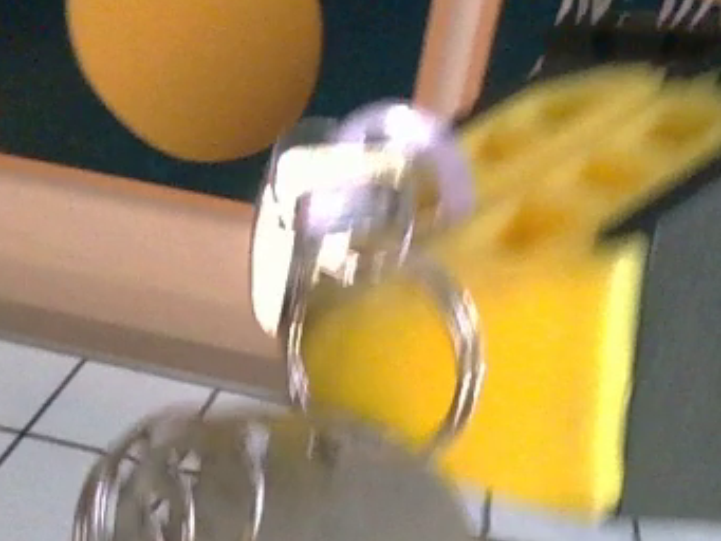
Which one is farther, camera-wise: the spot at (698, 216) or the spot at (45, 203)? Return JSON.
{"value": "spot at (45, 203)"}
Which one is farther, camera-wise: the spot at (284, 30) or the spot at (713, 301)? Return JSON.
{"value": "spot at (284, 30)"}
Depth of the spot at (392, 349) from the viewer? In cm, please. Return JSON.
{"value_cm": 9}
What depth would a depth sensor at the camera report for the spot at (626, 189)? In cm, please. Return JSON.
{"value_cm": 10}
